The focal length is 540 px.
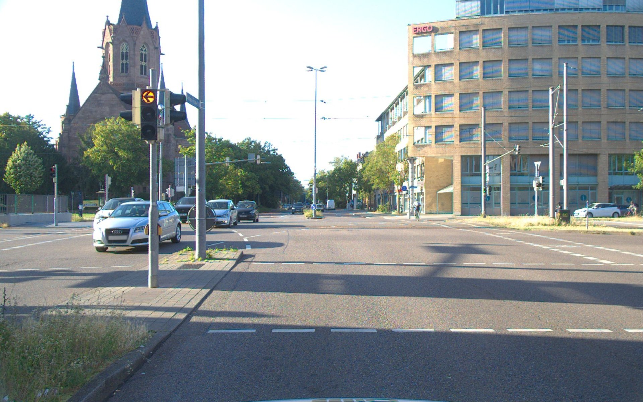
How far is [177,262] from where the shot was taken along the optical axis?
12594mm

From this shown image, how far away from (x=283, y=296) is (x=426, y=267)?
4.48m

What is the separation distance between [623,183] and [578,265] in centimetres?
5848

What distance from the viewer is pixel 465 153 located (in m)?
64.0

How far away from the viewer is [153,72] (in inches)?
360

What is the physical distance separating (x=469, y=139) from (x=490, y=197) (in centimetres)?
706

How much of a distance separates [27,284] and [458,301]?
7.78m

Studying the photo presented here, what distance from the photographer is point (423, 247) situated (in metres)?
16.2

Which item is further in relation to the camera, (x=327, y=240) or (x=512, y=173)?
(x=512, y=173)

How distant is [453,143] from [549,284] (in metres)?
56.4

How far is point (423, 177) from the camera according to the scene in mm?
76639

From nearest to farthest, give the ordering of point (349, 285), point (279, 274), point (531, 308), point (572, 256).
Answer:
point (531, 308) < point (349, 285) < point (279, 274) < point (572, 256)

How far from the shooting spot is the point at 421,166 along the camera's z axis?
258 ft

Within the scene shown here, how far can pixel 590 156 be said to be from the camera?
62.7m

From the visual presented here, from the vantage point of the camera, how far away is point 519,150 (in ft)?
206

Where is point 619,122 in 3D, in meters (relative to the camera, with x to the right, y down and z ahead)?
(33.86, -8.34, 62.48)

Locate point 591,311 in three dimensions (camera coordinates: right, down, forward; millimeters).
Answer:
(3593, 1471, 7323)

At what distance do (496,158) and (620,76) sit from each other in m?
16.3

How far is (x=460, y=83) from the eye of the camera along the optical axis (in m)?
64.2

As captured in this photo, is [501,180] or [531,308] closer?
[531,308]

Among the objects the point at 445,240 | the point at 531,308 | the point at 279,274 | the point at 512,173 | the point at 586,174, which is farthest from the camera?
the point at 512,173

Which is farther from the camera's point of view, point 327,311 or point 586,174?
point 586,174

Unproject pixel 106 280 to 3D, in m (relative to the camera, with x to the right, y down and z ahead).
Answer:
(-4.13, 1.49, 10.15)
